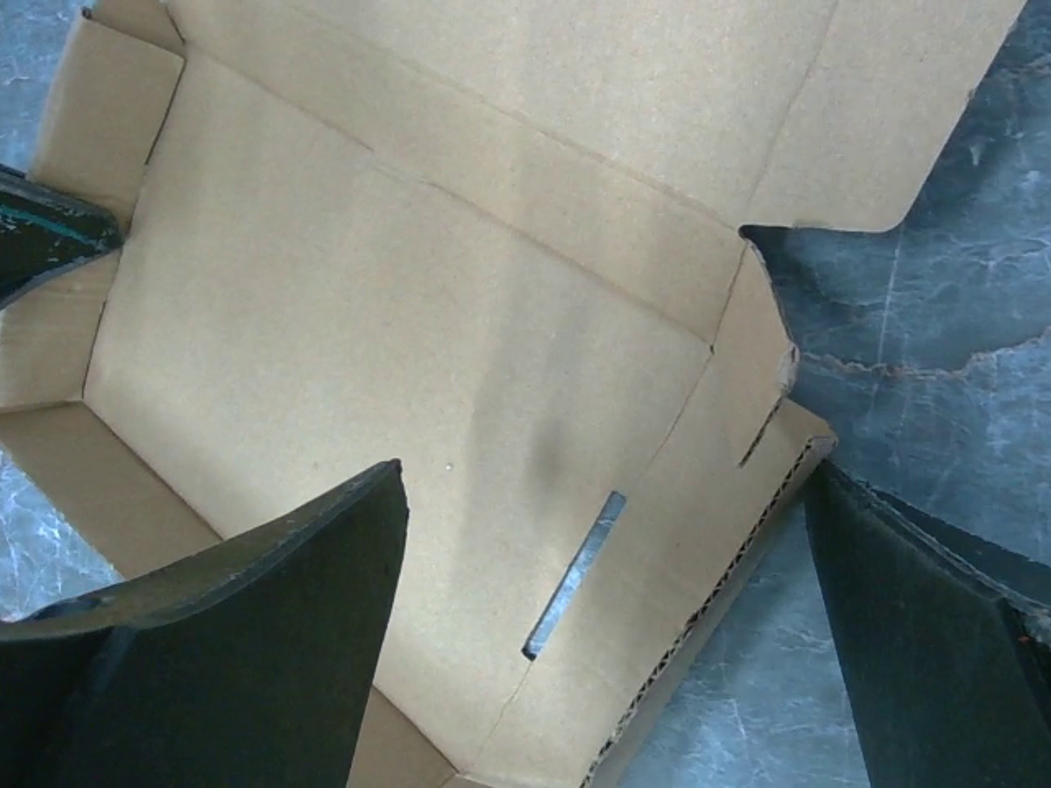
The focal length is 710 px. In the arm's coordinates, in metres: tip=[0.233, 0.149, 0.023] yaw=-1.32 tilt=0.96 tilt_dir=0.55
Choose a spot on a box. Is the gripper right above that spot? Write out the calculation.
Box: at (434, 189)
Spot straight below the gripper: (638, 468)
Gap right in the picture: about -0.058 m
Gap up in the picture: about 0.073 m
Picture right, in the arm's axes = (cos(yaw), sin(yaw)) = (cos(-1.32), sin(-1.32)) = (0.248, -0.969)
Picture up, in the arm's axes = (-sin(yaw), cos(yaw)) = (0.969, 0.248)
Move = gap right * picture right + gap up * picture up = -0.058 * (0.248, -0.969) + 0.073 * (0.969, 0.248) = (0.056, 0.074) m
New position = tip + move = (0.233, 0.149) + (0.056, 0.074) = (0.289, 0.223) m
Length of the move = sqrt(0.056^2 + 0.074^2) = 0.093 m
Lined up (within 0.02 m)? 0.093 >= 0.02, so no
